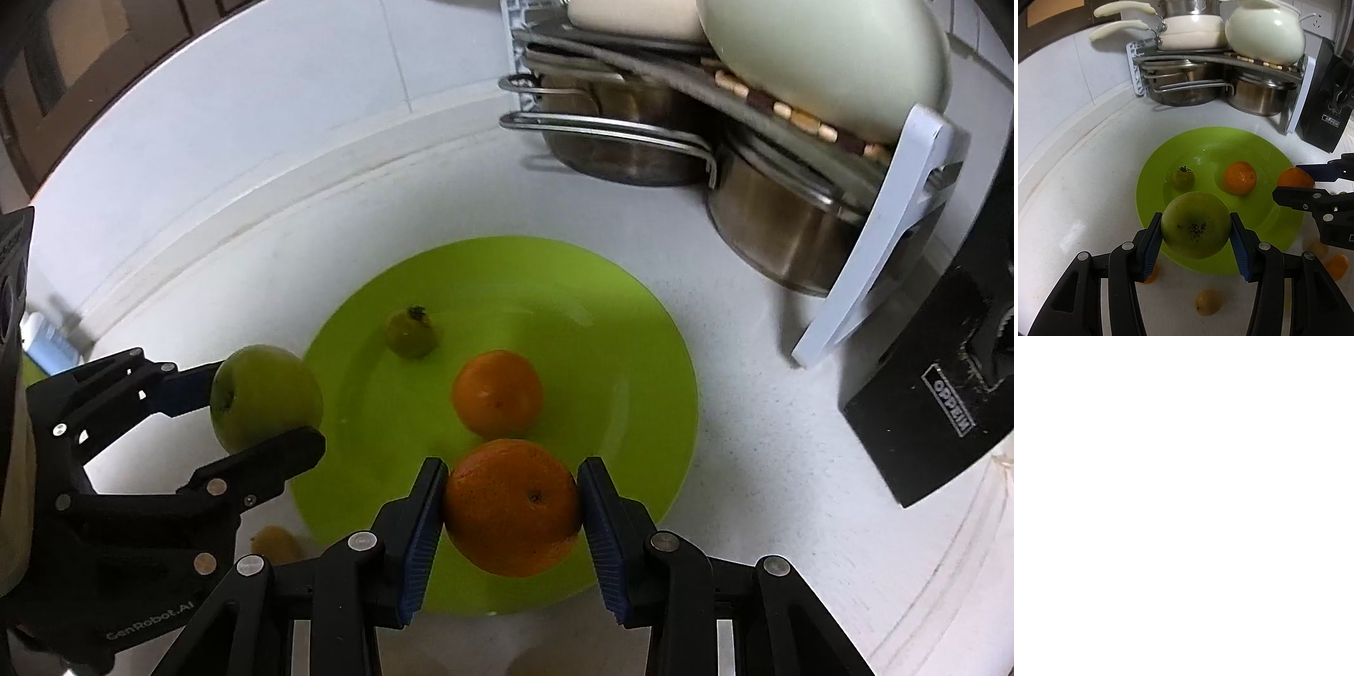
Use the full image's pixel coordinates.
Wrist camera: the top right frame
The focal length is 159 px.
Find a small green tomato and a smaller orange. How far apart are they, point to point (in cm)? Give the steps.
Small green tomato: pixel (1182, 178), depth: about 18.9 cm
Smaller orange: pixel (1240, 178), depth: about 17.3 cm
Gap across the image: about 6.4 cm
Depth gap = 18.9 - 17.3 = 1.6 cm
Distance = sqrt(gap across the image^2 + depth gap^2) = sqrt(6.4^2 + 1.6^2) = 6.6 cm
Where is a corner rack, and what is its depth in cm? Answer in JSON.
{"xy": [1223, 62], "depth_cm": 22.5}
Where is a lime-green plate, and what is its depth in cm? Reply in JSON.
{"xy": [1252, 145], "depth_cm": 23.9}
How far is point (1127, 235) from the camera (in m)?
0.172
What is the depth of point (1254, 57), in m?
0.203
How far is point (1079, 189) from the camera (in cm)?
21.2
